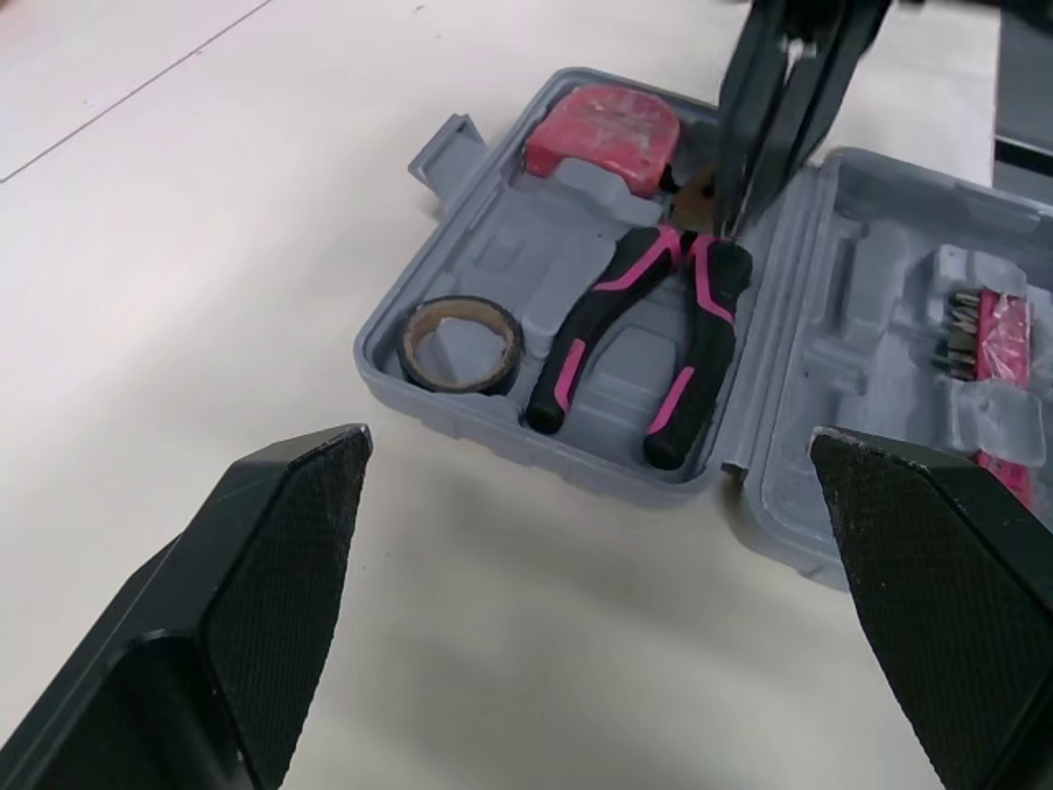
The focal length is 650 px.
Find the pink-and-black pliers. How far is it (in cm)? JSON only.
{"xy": [713, 338], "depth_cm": 21.6}
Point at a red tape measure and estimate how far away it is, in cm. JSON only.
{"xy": [599, 129], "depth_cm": 28.3}
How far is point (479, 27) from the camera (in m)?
0.358
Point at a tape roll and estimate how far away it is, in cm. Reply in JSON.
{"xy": [463, 341], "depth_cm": 22.4}
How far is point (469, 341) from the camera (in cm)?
22.4
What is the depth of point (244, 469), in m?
0.075
